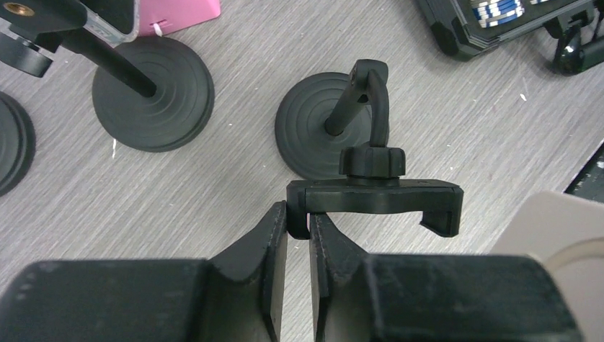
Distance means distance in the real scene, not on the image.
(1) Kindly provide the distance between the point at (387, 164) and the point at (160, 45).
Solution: Approximately 10.4 inches
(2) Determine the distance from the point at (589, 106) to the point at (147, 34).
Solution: Approximately 18.3 inches
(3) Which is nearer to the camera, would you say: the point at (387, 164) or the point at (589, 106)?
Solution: The point at (387, 164)
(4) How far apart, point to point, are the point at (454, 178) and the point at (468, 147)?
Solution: Approximately 1.4 inches
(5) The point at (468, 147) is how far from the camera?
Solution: Approximately 12.7 inches
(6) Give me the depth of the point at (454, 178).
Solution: Approximately 12.6 inches
